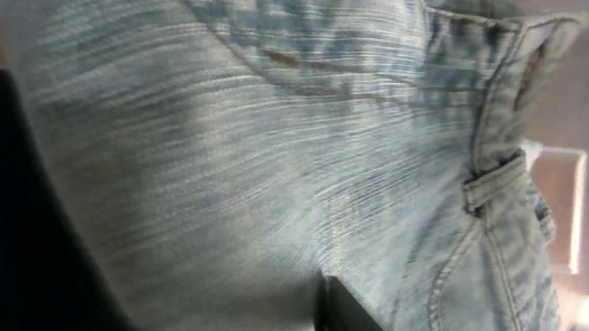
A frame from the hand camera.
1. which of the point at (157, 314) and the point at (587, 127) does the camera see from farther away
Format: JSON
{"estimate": "point at (587, 127)"}
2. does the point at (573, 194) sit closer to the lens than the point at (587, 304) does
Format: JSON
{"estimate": true}
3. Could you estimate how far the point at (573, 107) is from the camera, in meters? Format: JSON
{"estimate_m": 0.555}
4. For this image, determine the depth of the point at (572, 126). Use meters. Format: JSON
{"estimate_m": 0.560}
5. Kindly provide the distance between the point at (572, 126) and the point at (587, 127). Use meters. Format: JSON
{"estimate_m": 0.070}
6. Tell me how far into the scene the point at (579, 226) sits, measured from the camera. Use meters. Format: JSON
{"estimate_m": 0.624}
